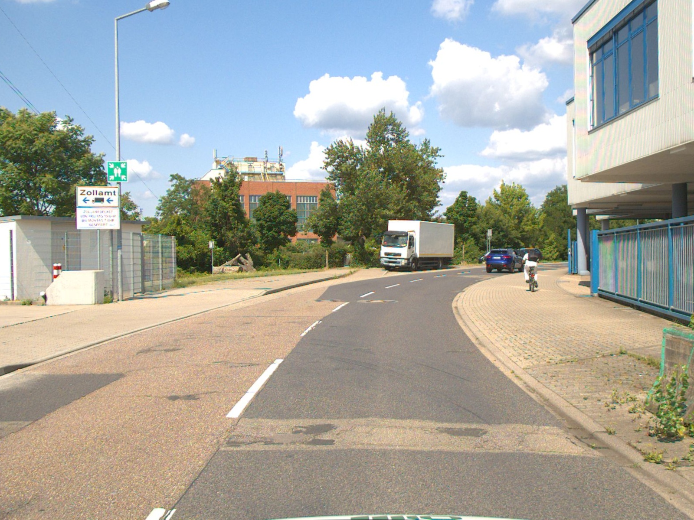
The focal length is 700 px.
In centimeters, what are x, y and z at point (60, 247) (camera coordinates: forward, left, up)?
(2472, 995, 42)

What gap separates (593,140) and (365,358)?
1924 cm

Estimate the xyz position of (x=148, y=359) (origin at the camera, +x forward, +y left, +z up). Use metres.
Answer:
(10.75, 3.02, -1.44)

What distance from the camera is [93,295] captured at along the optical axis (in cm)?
2079

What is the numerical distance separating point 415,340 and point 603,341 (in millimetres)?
3238

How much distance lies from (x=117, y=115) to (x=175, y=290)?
7754 mm

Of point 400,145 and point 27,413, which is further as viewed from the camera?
point 400,145

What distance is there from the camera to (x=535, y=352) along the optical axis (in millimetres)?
11089

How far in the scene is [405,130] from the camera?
55704 mm

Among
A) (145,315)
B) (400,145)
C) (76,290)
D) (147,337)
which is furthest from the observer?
(400,145)

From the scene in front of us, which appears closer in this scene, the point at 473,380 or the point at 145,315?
the point at 473,380

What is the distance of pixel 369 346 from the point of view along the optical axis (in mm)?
11907

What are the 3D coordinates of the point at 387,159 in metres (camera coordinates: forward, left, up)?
(55.92, -3.20, 7.67)

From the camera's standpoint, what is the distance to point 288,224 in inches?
2734

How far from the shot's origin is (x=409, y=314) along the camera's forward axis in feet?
59.4

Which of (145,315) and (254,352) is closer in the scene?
(254,352)

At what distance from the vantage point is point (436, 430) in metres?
6.31

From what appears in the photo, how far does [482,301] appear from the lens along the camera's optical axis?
73.5 feet

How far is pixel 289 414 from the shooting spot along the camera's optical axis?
22.7 ft

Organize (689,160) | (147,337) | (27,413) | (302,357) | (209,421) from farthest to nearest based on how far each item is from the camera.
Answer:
(689,160) > (147,337) > (302,357) > (27,413) > (209,421)

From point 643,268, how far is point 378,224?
43.7 m

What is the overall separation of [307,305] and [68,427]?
14.6 meters

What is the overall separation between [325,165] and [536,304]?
37.4 meters
